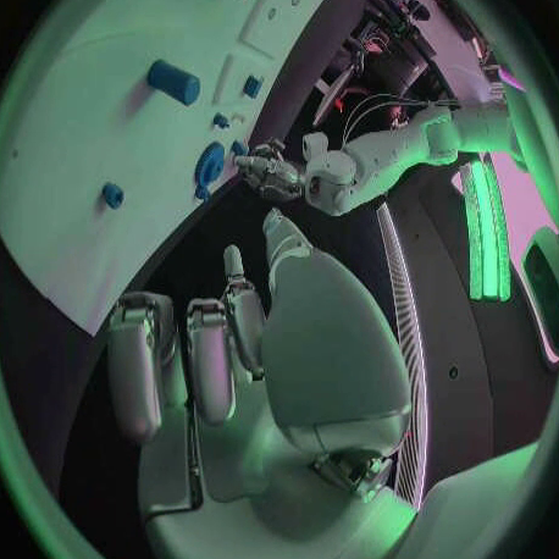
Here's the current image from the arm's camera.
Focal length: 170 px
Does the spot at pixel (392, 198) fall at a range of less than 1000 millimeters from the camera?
No.
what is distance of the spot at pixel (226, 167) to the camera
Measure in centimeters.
Roughly 30.4 centimeters.
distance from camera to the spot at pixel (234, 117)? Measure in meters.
Roughly 0.210 meters.
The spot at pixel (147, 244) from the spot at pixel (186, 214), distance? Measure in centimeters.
Roughly 9.1 centimeters.
